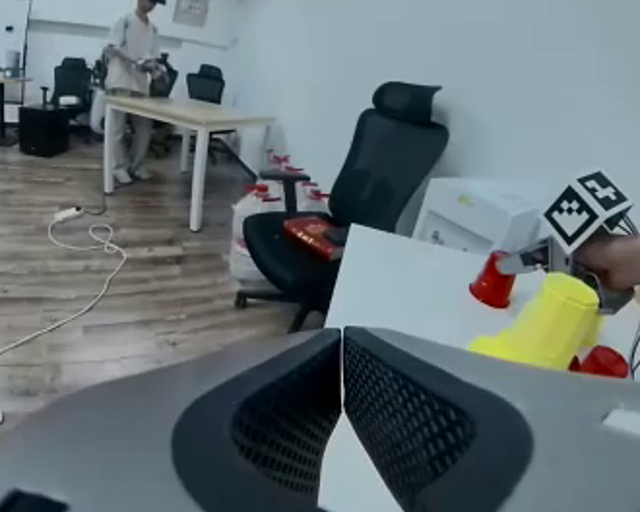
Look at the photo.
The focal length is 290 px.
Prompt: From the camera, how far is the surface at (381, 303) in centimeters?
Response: 41.5

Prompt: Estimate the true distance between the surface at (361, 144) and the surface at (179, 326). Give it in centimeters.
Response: 116.0

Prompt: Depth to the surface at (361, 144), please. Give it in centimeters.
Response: 127.8

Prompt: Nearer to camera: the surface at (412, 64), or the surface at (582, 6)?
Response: surface at (582, 6)

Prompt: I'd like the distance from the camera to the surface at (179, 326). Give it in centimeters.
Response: 126.4

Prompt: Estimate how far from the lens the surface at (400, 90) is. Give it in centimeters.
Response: 106.9

